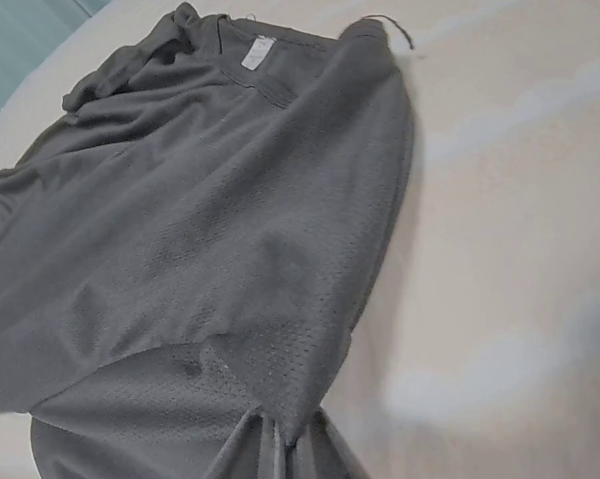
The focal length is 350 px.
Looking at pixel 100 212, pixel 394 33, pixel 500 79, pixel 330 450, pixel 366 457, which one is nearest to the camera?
pixel 330 450

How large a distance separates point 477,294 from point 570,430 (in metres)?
0.05

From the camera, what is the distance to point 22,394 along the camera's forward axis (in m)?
0.15

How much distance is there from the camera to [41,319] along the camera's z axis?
0.17m

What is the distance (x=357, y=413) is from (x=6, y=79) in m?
2.39

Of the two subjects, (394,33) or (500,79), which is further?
(394,33)

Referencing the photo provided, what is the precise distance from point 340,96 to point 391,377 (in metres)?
0.10

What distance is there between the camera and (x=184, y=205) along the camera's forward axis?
0.14 metres

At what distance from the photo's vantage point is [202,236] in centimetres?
13.8

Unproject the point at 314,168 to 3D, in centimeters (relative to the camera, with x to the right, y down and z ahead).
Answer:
(0.6, -2.7, 13.1)

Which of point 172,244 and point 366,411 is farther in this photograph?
point 172,244

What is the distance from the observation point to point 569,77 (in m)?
0.11

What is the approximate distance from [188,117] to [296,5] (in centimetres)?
13.0

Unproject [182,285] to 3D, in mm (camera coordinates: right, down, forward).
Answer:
(-46, 19, 133)

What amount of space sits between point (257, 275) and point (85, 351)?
96mm

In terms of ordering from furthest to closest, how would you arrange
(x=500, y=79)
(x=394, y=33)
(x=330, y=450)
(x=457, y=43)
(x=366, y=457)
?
(x=394, y=33) > (x=457, y=43) > (x=500, y=79) > (x=366, y=457) > (x=330, y=450)

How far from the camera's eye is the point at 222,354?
4.21 inches

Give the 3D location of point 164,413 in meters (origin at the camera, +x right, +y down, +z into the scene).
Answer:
(-0.046, 0.061, 0.108)

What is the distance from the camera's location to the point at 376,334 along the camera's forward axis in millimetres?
102

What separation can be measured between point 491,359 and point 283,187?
9.1 cm

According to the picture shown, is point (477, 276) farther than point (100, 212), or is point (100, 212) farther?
point (100, 212)

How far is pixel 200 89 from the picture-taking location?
0.687 ft

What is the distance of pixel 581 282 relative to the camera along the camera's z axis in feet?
0.27
